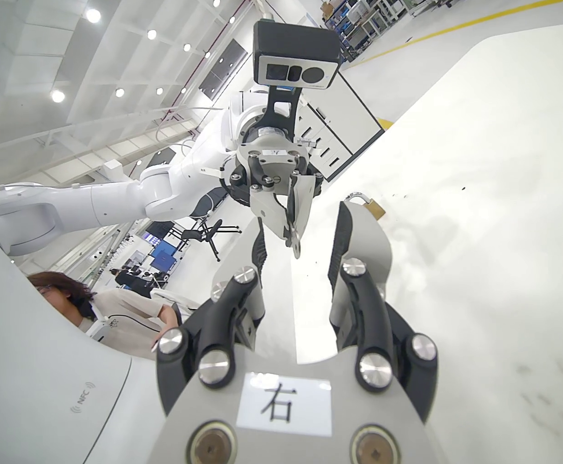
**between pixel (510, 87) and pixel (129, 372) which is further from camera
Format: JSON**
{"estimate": "pixel (129, 372)"}

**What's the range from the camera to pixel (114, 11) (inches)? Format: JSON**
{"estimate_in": 105.0}

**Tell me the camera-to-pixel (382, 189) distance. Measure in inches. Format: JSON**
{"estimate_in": 14.3}

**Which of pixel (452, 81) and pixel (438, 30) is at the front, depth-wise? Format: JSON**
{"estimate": "pixel (452, 81)"}

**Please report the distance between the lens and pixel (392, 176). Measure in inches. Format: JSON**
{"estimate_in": 14.3}

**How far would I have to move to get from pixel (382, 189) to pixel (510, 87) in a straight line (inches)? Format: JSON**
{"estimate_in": 8.5}

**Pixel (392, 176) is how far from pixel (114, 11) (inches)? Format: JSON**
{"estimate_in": 183.7}

